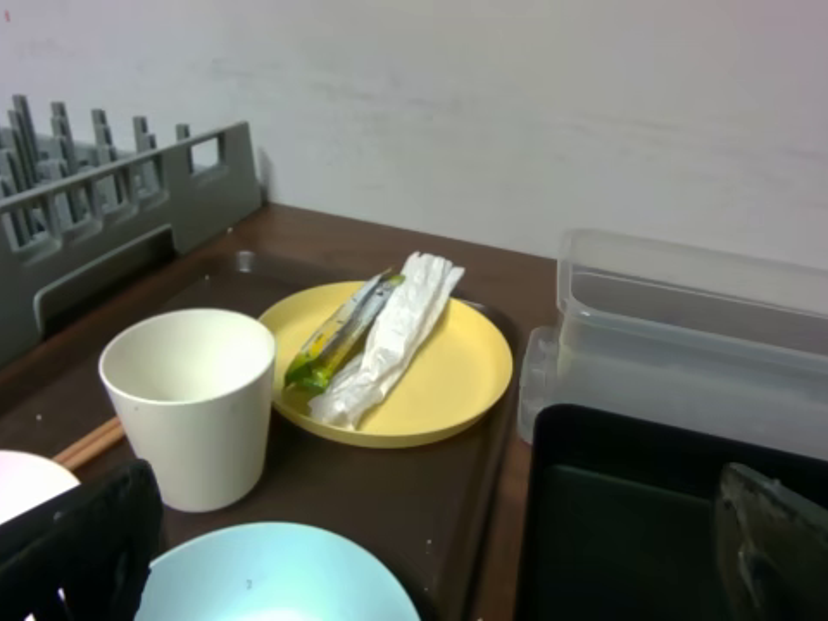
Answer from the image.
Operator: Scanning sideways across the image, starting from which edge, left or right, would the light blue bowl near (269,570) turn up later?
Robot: right
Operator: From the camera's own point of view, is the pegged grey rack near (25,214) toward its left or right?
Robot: left
